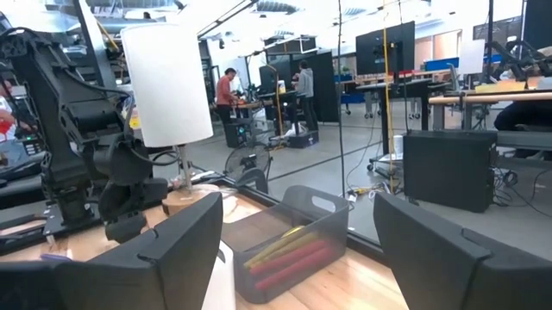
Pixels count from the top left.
### From where this photo was taken, how far away is pixel <250, 53>? [m] A rough figure will do. Format: JSON
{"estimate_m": 5.1}

### In this image, is pixel <404, 164> over 3.2 meters away from the camera? Format: JSON
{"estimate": false}

### Check whether the distance from the camera to pixel <333, 128> exceeds 2 meters. Format: JSON
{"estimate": true}

### What is the direct line distance between pixel <333, 128> and pixel <404, 164>? [m] A rough figure will do. Format: JSON
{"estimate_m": 3.3}

